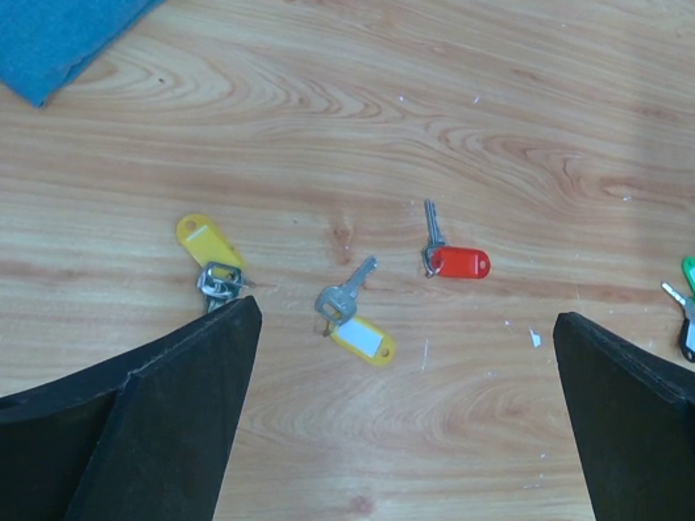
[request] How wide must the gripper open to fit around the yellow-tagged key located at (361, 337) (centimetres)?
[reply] Just about 2.1 centimetres.
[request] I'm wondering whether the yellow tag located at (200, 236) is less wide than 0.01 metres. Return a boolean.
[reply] False
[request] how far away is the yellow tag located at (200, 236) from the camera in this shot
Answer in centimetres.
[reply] Roughly 30.8 centimetres.
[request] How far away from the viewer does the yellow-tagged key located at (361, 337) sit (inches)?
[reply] The camera is 13.4 inches from the yellow-tagged key located at (361, 337).
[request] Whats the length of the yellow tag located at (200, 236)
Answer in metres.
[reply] 0.037 metres or so.
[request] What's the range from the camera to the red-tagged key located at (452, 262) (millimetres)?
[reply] About 370 millimetres.
